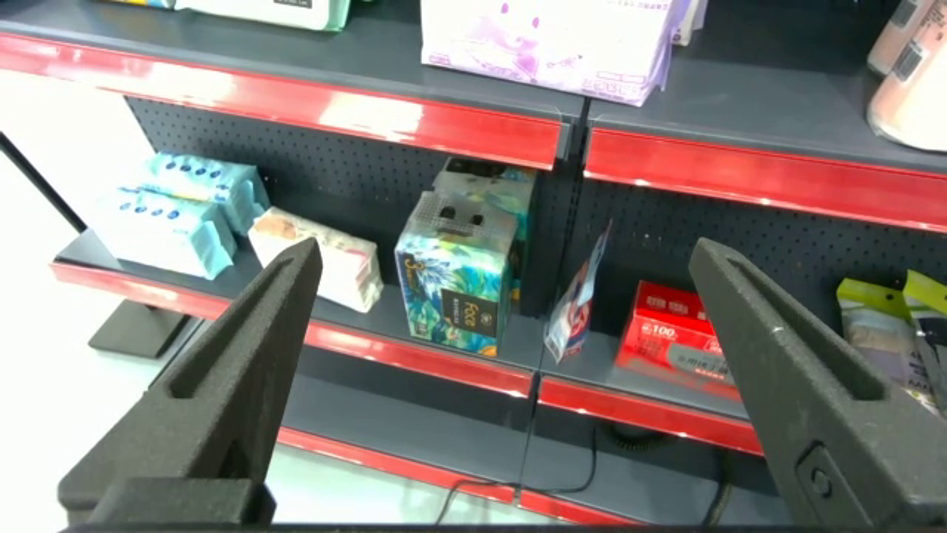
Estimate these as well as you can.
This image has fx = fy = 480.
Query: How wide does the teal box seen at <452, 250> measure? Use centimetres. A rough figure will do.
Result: about 14 cm
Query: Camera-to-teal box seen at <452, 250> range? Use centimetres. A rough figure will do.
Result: about 56 cm
